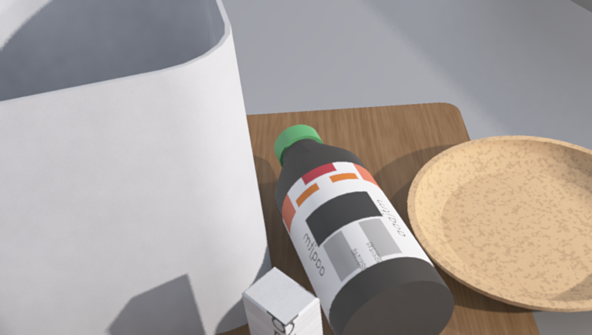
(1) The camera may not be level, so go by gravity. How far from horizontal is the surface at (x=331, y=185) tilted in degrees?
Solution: 7°
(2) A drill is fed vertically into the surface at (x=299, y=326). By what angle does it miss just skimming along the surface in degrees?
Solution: 0°
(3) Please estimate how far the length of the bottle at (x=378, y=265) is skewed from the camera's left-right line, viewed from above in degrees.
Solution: 72°
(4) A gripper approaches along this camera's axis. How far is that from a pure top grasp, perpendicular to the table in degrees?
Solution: 52°
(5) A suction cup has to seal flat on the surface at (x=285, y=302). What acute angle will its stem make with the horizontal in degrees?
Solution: 90°
